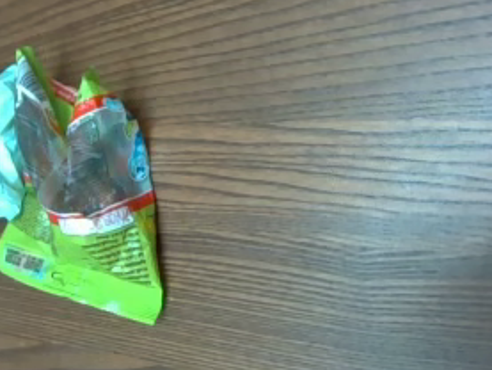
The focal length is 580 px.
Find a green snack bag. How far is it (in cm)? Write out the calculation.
Pixel: (77, 248)
Edge pixels: (76, 299), (100, 87)
Size in the image = sqrt((100 - 76)**2 + (299 - 87)**2) = 213 px
Real size ~ 15.3 cm
Depth = focal length * real size / size in the image = 580 * 15.3 / 213 = 41.7 cm
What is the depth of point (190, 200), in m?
0.389
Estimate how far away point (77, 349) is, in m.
0.431
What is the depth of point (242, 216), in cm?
37.2
